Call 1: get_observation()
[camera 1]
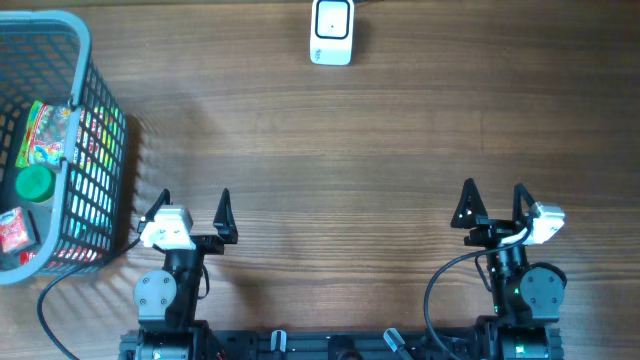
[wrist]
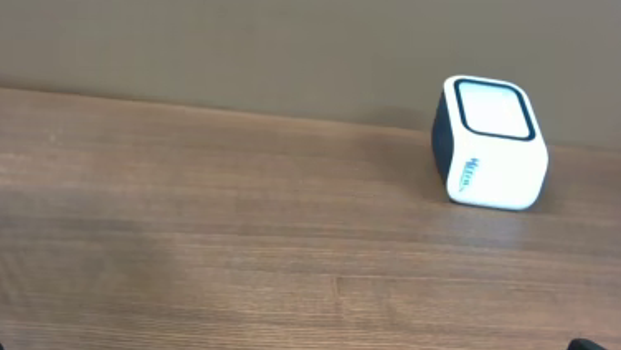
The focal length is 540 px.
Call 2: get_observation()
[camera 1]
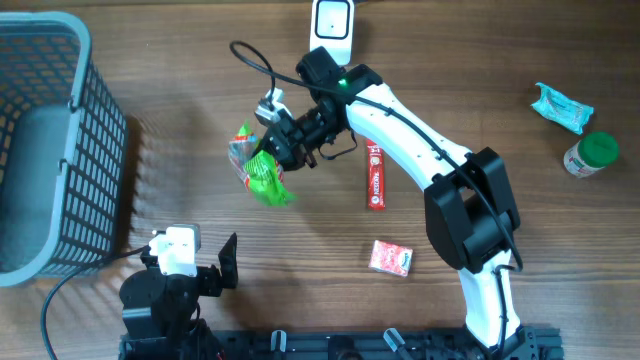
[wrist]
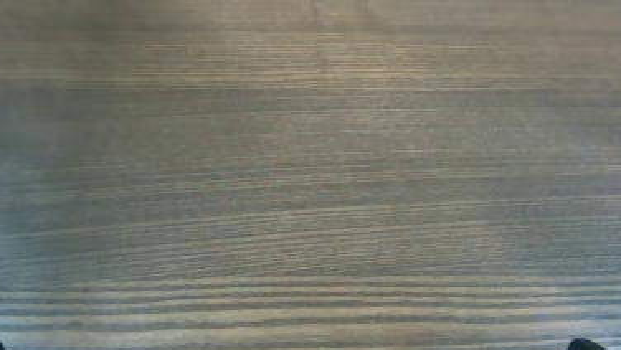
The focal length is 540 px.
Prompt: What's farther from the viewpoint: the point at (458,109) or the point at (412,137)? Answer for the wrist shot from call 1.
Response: The point at (412,137) is further away.

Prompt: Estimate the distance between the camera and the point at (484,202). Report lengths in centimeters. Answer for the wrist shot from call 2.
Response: Somewhere near 28.9 cm.

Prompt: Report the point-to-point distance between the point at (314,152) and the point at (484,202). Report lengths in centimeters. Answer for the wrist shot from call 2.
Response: Roughly 9.5 cm in a straight line.

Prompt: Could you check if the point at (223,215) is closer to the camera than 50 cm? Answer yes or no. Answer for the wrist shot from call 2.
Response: Yes.

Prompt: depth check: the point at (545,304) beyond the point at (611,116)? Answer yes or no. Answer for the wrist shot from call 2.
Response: No.

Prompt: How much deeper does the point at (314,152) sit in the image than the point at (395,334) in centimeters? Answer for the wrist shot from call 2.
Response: Roughly 5.3 cm.

